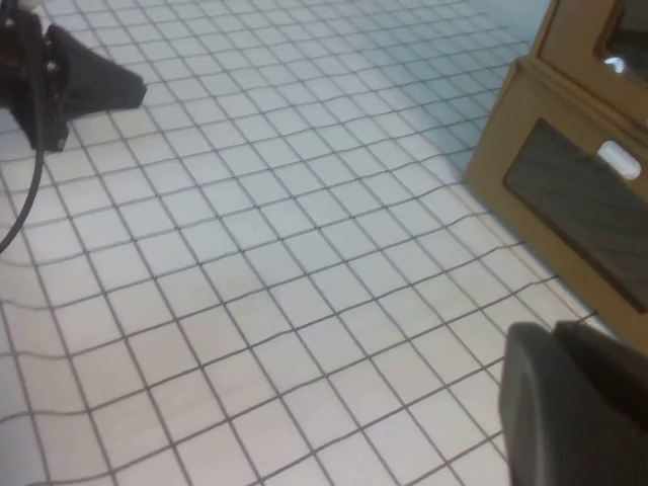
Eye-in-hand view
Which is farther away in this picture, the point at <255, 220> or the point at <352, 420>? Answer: The point at <255, 220> is deeper.
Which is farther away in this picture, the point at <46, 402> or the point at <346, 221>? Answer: The point at <346, 221> is deeper.
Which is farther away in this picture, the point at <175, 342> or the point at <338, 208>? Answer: The point at <338, 208> is deeper.
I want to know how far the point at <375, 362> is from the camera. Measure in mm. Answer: Roughly 460 mm from the viewpoint.
